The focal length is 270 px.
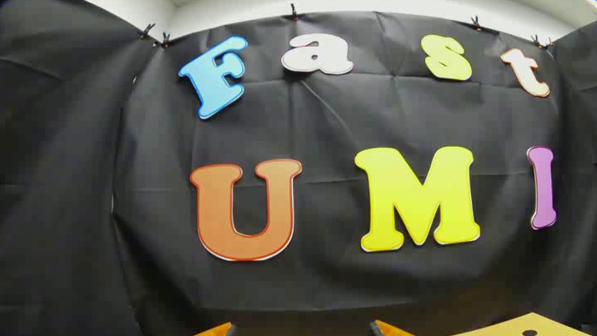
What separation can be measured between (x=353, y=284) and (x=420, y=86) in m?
0.709

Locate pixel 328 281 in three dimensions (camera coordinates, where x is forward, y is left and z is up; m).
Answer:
(0.641, -0.078, -0.338)

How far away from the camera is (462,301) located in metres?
0.592

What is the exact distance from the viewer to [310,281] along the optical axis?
64.3cm

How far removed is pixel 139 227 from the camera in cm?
66.7

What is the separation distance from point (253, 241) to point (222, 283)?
16.2 centimetres

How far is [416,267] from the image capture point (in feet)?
2.050

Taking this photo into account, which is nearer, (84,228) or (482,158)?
(84,228)

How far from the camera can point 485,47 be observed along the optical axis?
732 millimetres

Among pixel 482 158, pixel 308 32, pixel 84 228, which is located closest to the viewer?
pixel 84 228

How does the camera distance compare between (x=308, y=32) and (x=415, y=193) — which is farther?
(x=308, y=32)

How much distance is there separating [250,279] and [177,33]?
3.771 ft

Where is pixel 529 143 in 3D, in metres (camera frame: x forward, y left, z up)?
(0.662, -0.775, 0.150)

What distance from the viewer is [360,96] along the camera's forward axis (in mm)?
773

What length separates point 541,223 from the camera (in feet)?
2.025

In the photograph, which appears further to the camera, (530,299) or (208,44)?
(208,44)

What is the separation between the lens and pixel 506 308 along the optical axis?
1.860 feet

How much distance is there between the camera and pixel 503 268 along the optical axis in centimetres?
61.0

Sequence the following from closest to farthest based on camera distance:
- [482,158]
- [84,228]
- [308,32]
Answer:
[84,228]
[482,158]
[308,32]

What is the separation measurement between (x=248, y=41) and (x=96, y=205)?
2.681ft

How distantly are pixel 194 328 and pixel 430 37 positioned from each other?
1.337 meters

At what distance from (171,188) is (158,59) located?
0.608 metres

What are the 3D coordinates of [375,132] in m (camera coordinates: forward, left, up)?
(0.739, -0.217, 0.123)
